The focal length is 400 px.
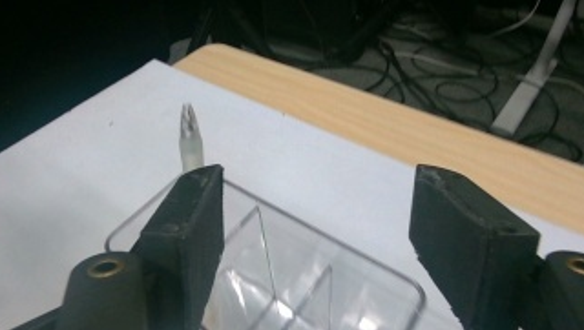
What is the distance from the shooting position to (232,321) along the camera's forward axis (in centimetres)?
24.8

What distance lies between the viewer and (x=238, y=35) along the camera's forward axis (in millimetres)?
1442

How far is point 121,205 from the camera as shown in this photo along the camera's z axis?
323 millimetres

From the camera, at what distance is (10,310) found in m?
0.262

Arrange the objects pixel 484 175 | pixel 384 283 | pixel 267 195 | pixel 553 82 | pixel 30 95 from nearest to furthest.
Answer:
pixel 384 283, pixel 267 195, pixel 484 175, pixel 30 95, pixel 553 82

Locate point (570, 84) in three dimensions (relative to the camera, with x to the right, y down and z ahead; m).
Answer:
(0.966, -0.278, 1.396)

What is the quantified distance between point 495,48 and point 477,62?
137 millimetres

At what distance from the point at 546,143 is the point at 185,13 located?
4.391 feet

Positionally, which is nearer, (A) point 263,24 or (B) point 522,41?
(A) point 263,24

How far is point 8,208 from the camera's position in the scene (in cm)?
32.7

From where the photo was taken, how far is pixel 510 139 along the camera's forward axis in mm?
1230

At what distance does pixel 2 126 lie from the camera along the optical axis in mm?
1032

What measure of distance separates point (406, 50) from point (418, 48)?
5.2 cm

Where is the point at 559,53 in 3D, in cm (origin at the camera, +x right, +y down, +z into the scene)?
(102.0, -42.5, 153.5)

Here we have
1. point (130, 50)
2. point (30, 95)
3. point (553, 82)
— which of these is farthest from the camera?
point (553, 82)

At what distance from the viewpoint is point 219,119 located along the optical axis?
0.393 m

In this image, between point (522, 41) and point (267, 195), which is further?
point (522, 41)

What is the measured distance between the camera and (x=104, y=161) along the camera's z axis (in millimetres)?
361

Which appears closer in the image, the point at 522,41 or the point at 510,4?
the point at 522,41

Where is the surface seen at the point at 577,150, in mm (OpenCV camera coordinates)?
(839, -43, 1180)

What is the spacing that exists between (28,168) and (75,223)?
9.7cm

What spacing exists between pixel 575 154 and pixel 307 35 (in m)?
0.966

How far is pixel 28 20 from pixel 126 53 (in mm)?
318
